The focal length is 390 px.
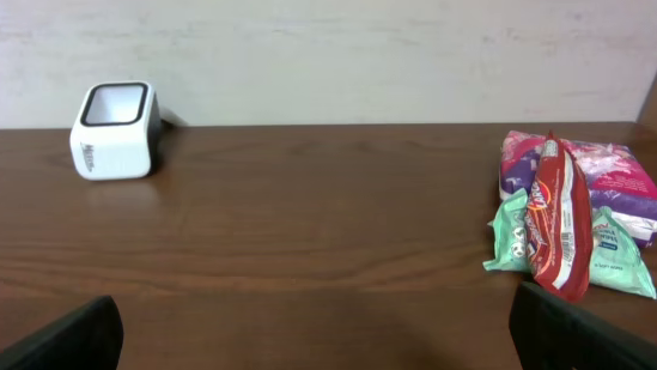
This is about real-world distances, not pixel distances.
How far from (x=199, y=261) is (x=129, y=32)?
0.359 m

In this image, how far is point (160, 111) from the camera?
22.65 inches

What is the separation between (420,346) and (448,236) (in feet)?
0.447

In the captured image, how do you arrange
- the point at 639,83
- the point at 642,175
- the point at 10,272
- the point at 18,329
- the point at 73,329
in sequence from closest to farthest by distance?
the point at 73,329 → the point at 18,329 → the point at 10,272 → the point at 642,175 → the point at 639,83

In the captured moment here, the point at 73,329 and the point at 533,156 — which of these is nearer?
the point at 73,329

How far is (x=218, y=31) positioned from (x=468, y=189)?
383mm

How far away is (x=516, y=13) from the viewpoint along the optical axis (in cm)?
52.9

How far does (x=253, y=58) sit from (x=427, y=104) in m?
0.267

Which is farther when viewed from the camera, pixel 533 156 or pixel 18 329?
pixel 533 156

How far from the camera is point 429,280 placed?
1.102 feet

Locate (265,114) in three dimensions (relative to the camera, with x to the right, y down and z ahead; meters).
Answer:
(-0.097, -0.107, 0.587)

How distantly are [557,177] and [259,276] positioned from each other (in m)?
0.265

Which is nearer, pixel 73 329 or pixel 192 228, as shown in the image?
pixel 73 329

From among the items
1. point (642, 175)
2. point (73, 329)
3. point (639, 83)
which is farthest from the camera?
point (639, 83)

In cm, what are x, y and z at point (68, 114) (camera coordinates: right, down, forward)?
(-39.7, -10.8, 56.7)

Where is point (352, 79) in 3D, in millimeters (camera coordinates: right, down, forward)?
(34, -153, 565)

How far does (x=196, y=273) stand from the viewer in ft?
1.085

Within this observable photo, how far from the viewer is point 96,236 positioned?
365 mm

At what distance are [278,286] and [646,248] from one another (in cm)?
34.7

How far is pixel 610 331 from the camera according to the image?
0.230 feet

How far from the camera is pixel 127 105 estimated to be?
18.16 inches

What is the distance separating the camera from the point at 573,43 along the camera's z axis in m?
0.555

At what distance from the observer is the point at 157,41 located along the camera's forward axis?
52.0 cm
